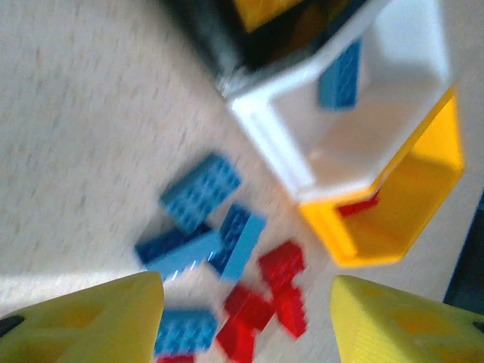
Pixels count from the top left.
If you pull the yellow bin located at 423,204 toward the centre of the photo, on which side of it are you, right or left? left
If the red lego located at 355,207 and the blue legos were towed in a line straight toward the camera, would the red lego located at 355,207 be in front? no
From this camera angle, which side of the blue legos should you avoid searching to find the red lego located at 355,207: left or right? left
If someone pokes the right side of the red lego located at 355,207 from the camera's perspective, does it slide closer or farther with respect to the blue legos? closer
To tow the yellow bin located at 423,204 toward the nearer side edge of the picture, do you pull it left? no
